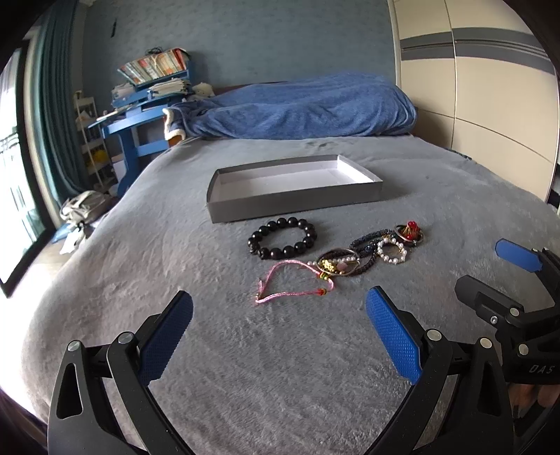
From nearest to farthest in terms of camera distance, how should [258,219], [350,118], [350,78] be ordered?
1. [258,219]
2. [350,118]
3. [350,78]

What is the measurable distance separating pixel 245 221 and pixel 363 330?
0.757 ft

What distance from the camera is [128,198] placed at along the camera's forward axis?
0.439 metres

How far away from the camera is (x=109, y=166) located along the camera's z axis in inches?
61.20

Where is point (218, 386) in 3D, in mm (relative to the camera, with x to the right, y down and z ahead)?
(-46, 114, 124)

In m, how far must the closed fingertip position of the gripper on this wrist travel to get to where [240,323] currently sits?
0.074

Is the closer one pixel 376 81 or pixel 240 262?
pixel 240 262

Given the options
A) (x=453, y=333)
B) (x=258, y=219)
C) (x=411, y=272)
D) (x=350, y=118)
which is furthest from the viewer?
(x=350, y=118)

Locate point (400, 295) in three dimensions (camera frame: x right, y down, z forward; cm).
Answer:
(11.9, 6.3, 18.3)

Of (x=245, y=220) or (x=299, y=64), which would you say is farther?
(x=299, y=64)

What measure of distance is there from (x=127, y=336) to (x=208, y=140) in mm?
1112

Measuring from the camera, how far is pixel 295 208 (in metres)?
0.331

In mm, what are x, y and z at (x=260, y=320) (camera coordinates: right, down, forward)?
(-18, 78, 179)

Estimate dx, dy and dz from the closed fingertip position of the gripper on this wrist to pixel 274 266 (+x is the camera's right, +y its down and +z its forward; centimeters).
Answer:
(-0.6, 0.4, 10.6)

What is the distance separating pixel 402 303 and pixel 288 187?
310 millimetres

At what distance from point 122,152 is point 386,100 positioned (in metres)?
2.154

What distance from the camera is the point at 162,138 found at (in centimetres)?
163.5

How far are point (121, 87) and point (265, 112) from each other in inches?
55.42

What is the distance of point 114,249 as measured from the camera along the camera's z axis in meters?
0.272

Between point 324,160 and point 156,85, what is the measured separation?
1.262 m

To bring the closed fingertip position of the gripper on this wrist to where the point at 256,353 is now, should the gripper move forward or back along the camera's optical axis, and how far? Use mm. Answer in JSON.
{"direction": "forward", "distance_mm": 20}

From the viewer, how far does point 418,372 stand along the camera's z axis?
0.050 meters

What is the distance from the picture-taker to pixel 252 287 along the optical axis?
0.214m

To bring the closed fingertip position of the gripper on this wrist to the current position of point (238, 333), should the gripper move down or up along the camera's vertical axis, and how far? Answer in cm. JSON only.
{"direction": "down", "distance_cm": 5.3}

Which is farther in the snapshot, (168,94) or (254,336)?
(168,94)

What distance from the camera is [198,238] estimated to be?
297mm

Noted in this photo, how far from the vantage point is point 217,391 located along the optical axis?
0.395ft
